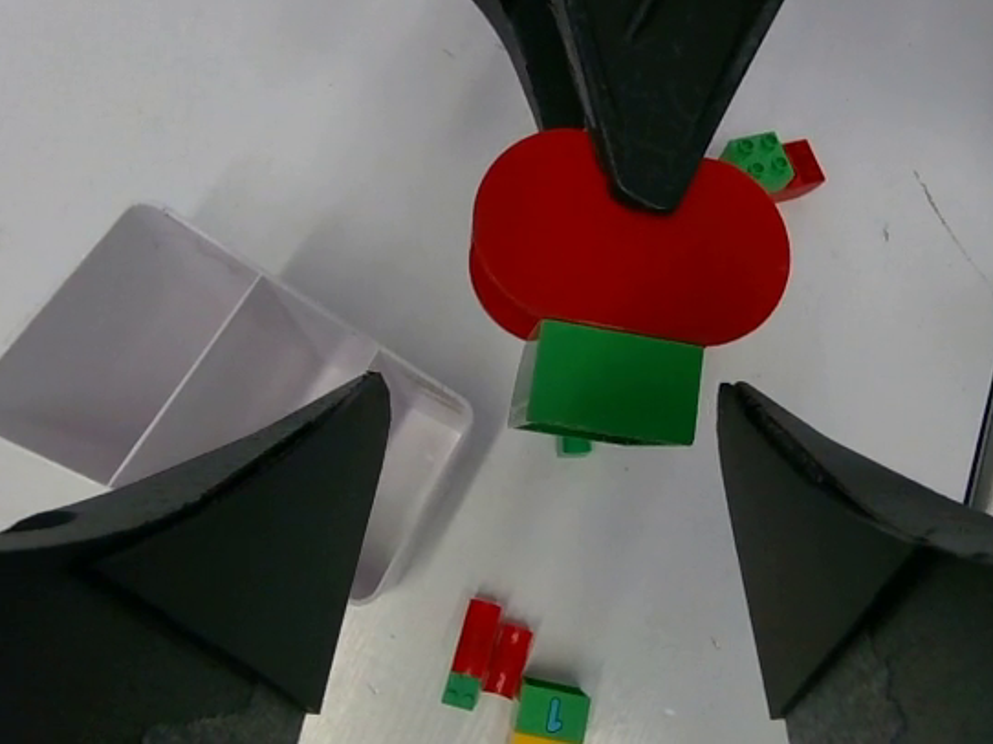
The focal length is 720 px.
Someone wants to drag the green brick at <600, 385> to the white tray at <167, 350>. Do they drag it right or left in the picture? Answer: Left
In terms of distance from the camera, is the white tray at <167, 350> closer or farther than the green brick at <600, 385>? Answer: Farther
